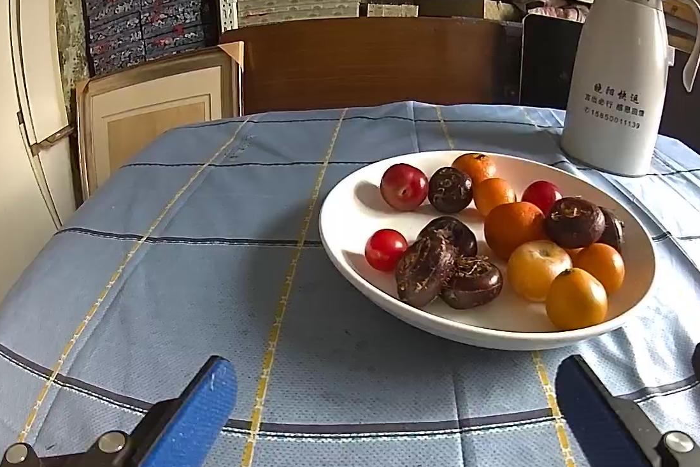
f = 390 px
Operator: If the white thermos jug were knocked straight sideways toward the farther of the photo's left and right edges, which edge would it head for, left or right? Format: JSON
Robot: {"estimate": "left"}
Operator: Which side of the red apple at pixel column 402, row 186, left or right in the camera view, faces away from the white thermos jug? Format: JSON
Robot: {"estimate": "left"}
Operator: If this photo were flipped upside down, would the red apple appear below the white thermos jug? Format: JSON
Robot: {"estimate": "no"}
